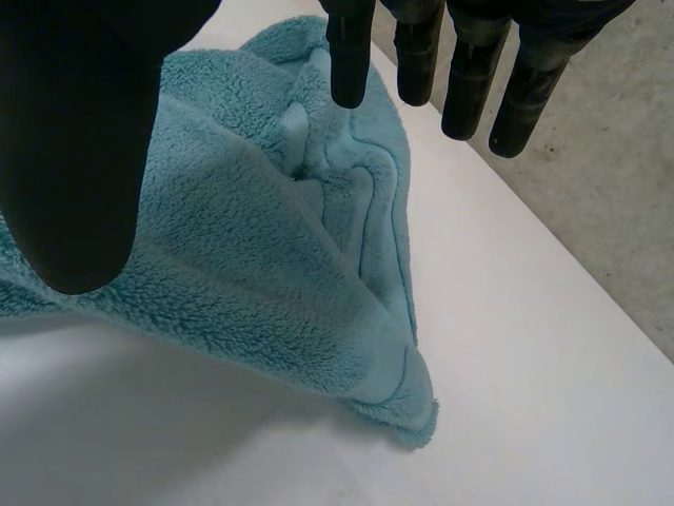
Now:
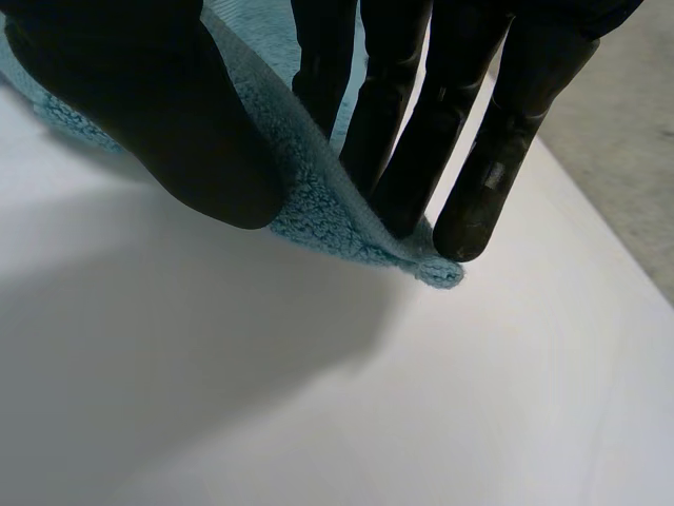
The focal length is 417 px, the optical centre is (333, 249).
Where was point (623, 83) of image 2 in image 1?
[636, 200]
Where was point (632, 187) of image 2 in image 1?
[653, 288]
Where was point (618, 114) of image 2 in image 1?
[634, 225]
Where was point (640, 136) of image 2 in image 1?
[657, 245]
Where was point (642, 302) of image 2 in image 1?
out of view
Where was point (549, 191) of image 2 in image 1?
[580, 304]
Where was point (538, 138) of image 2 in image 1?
[561, 243]
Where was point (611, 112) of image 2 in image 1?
[627, 223]
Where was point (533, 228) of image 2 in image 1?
[576, 354]
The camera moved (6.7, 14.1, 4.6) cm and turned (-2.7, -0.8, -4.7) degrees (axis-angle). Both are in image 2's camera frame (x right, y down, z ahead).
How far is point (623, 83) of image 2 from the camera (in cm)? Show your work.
Match in image 1: (636, 200)
Lens distortion: small
Without the rotation = (636, 200) rotated by (2.7, 0.8, 4.7) degrees = (650, 205)
Shift in y = 205 - 83 = 122 px
Pixels from centre = 205 - 249 = -44 px
Depth = (focal length * move down - pixels from centre * move ahead) / shift = (417 * 14.1 - (-44) * 4.6) / 122 = (5879.7 - (-202.4)) / 122 = 6082.1 / 122 = 49.9 cm
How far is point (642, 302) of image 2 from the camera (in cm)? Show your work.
Match in image 1: out of view, so can't triangulate
Depth by eye: about 46.2 cm
